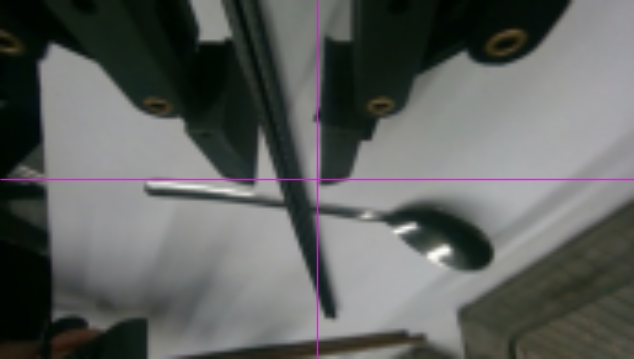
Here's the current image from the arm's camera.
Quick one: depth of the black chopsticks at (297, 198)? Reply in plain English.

Somewhere near 16.9 centimeters.

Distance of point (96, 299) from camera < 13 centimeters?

No.

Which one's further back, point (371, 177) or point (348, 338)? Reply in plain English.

My answer is point (348, 338).

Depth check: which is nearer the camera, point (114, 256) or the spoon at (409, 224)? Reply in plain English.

The spoon at (409, 224) is the nearer one.

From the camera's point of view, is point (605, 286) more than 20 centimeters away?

No.

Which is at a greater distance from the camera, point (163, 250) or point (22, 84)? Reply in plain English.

Point (22, 84), it's more distant.

